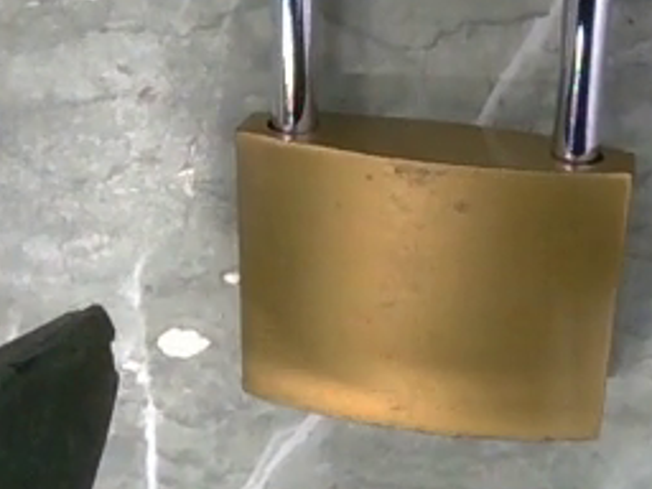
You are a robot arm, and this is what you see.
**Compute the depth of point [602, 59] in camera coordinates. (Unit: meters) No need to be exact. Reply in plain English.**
It's roughly 0.15 m from the lens.

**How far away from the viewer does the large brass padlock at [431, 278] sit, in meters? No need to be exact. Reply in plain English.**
Depth: 0.16 m.

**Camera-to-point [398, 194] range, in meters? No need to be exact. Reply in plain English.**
Somewhere near 0.15 m.

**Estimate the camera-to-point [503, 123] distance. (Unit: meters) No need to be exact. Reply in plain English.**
The camera is 0.17 m from point [503, 123].

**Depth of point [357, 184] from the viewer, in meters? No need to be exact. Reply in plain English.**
Looks like 0.15 m.

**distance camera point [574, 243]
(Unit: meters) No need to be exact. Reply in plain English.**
0.15 m or so.

